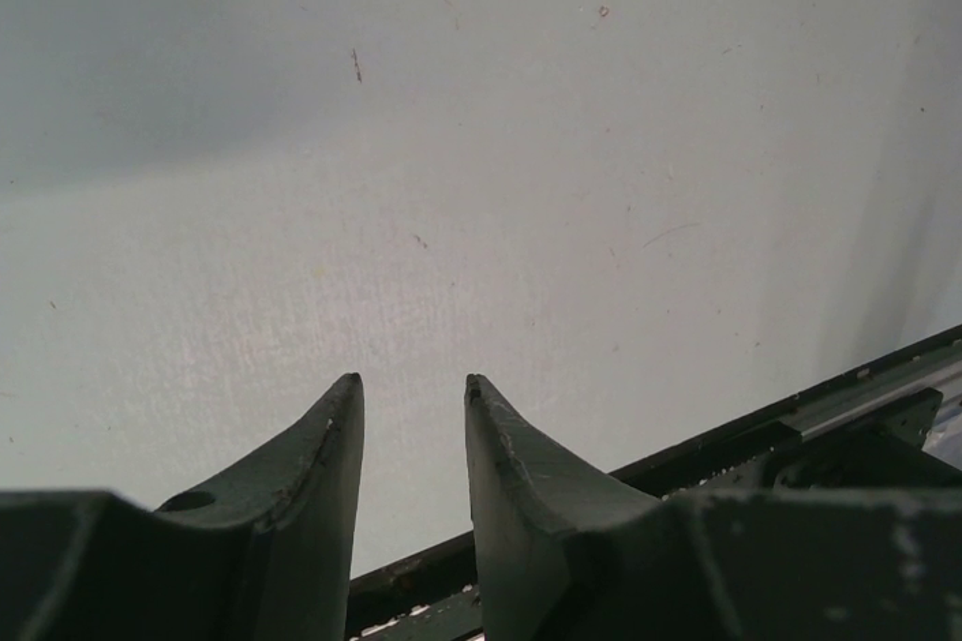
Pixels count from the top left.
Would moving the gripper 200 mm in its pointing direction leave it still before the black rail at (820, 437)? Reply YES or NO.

NO

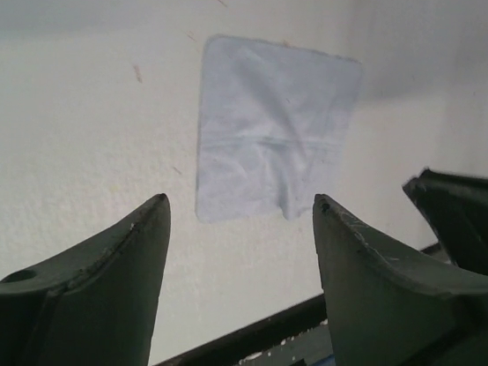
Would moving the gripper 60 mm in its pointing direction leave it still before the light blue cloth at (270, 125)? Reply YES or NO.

YES

